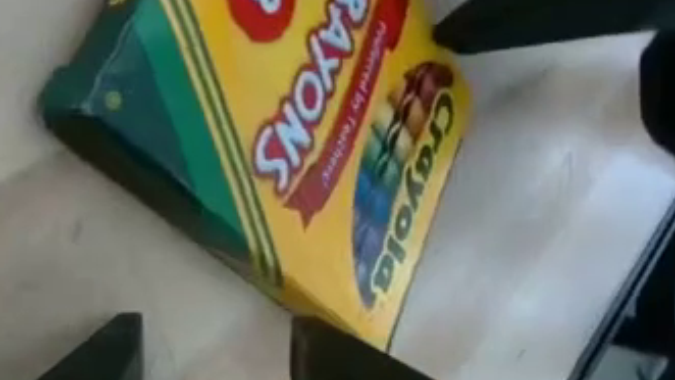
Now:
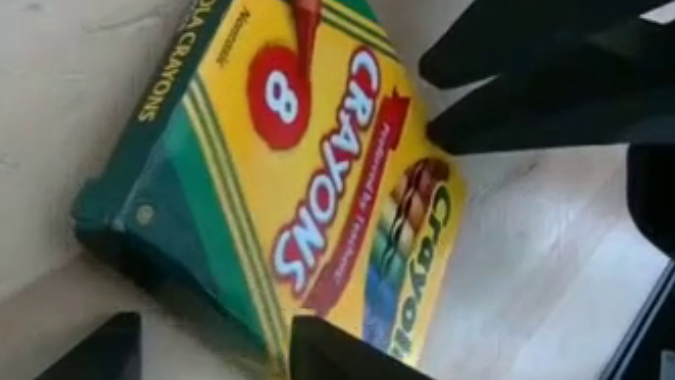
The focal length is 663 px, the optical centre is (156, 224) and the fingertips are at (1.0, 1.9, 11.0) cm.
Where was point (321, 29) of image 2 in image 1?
out of view
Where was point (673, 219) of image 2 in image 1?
out of view
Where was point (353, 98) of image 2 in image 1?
out of view
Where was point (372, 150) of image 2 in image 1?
[366, 49]
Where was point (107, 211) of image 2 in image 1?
[75, 95]
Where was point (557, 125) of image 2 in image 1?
[572, 16]
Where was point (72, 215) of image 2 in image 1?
[41, 98]
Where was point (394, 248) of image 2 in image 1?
[389, 153]
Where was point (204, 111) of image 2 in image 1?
out of view
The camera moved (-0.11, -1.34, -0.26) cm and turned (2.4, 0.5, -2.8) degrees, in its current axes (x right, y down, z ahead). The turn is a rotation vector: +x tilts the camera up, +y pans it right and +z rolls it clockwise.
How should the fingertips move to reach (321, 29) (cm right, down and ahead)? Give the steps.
Same point in image 1: out of view, so can't triangulate
Depth by eye ≈ 11.6 cm
Right of the camera = (x − centre x) × depth / focal length = (321 − 156) × 11.6 / 663 = 2.9 cm
Down from the camera = (y − centre y) × depth / focal length = (29 − 224) × 11.6 / 663 = -3.4 cm
From the fingertips = (right, down, depth) − fingertips = (2.9, -3.4, 11.6) − (1.0, 1.9, 11.0) = (1.9, -5.3, 0.6) cm
Is that point where the fingertips would close? no
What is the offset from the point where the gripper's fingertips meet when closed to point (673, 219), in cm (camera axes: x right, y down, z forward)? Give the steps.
Same point in image 1: out of view, so can't triangulate
Depth by eye ≈ 20.0 cm
Right of the camera ≈ 15.8 cm
Down from the camera ≈ -0.1 cm
From the fingertips = (right, down, depth) − fingertips = (15.8, -0.1, 20.0) − (1.0, 1.9, 11.0) = (14.8, -2.0, 9.0) cm
Is that point where the fingertips would close? no
